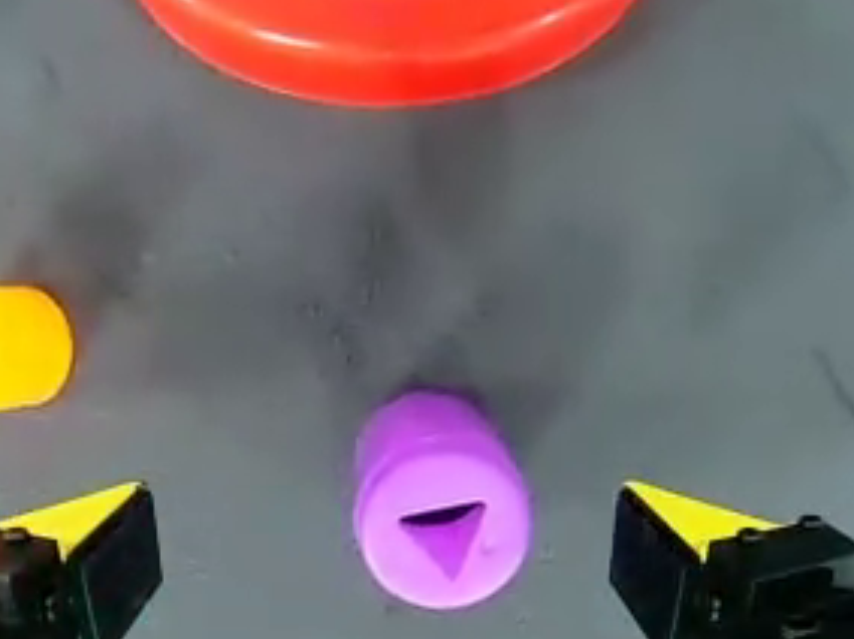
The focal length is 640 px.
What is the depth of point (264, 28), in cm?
13.5
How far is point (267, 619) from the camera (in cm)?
14.7
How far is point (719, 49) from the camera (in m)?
0.159
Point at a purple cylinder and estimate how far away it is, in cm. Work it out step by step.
Location: (439, 516)
Endpoints: (357, 500), (526, 500)
Apparent span = 526 − 357 = 169 px
Actual span ≈ 2.8 cm
Depth = focal length × actual span ÷ apparent span = 640 × 2.8 ÷ 169 = 10.6 cm
